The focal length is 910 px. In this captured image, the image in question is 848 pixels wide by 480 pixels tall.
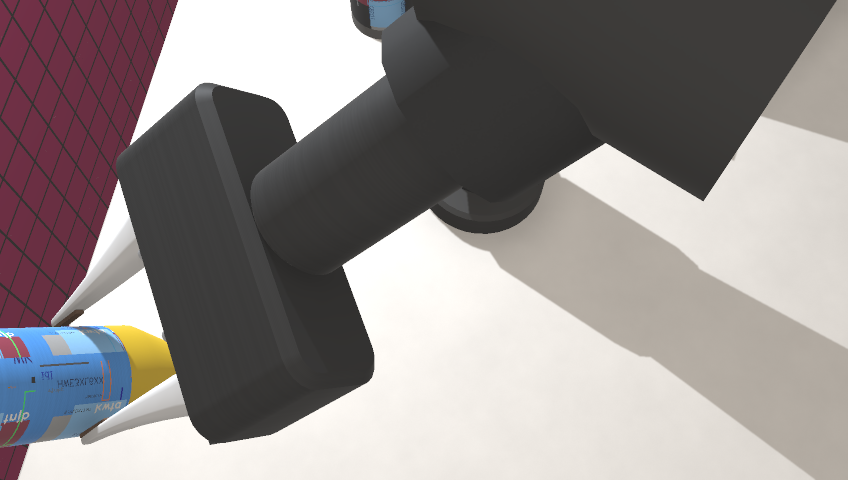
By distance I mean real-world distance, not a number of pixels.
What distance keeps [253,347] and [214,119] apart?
0.274 ft

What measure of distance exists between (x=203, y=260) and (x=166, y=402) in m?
0.066

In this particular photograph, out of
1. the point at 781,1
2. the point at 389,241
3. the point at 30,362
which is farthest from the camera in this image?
the point at 389,241

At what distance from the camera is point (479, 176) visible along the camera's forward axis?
0.267 meters

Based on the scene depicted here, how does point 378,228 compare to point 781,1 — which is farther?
point 378,228

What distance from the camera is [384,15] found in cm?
88.9

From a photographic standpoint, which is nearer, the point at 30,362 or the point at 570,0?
the point at 570,0

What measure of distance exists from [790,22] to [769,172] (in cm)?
70.5

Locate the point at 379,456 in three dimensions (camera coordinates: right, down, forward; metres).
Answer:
(-0.037, 0.180, 0.757)

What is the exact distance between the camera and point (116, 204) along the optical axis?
0.848 meters

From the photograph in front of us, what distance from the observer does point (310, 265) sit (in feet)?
1.026

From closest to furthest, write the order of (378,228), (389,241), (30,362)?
(378,228), (30,362), (389,241)

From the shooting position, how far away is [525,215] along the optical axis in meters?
0.834

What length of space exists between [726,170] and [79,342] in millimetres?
657

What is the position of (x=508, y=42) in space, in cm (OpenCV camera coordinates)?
(2.3, -5.3, 24.3)

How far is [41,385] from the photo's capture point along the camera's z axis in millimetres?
362

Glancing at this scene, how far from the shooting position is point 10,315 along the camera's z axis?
3.721ft

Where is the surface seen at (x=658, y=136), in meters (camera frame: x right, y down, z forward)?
(0.060, -0.027, 0.234)

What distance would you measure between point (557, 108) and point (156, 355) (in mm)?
244

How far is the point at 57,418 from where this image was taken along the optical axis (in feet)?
1.218

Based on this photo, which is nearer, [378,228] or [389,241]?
[378,228]

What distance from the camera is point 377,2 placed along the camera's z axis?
0.870 metres

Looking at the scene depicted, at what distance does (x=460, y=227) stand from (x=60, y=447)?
1.279 ft
